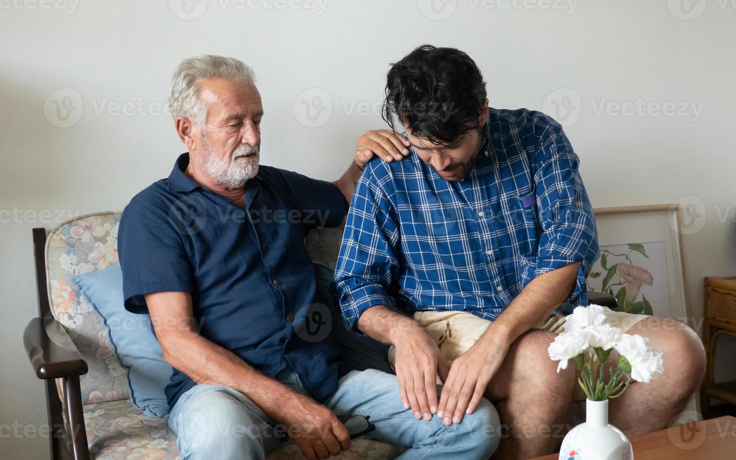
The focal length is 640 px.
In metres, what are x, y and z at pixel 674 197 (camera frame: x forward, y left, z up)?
(2.96, -1.42, 0.15)

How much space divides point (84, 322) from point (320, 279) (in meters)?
0.70

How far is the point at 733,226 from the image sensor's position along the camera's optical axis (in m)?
3.09

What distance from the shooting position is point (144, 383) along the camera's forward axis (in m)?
1.77

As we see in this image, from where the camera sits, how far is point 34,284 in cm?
205

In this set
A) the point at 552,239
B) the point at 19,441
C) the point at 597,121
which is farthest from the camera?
the point at 597,121

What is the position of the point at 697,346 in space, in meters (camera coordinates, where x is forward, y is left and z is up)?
(1.57, -0.81, -0.29)

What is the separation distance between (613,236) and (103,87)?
210 cm

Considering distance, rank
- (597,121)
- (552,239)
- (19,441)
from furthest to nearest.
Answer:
(597,121) > (19,441) > (552,239)

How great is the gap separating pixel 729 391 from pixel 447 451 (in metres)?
2.16

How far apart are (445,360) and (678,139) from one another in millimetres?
1896

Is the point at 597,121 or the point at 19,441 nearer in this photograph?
the point at 19,441

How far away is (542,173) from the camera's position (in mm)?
1833

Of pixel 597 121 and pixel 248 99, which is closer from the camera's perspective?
pixel 248 99

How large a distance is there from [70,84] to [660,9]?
2458 mm

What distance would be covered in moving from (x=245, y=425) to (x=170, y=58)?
1.27m

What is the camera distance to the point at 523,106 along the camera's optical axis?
8.71ft

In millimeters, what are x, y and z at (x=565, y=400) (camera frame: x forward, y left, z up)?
(1516, -467, -403)

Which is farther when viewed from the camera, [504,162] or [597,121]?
[597,121]

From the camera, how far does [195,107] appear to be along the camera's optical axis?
178 centimetres

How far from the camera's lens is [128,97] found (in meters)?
2.08

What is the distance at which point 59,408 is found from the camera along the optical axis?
5.96 ft

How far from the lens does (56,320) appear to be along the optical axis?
6.03 ft
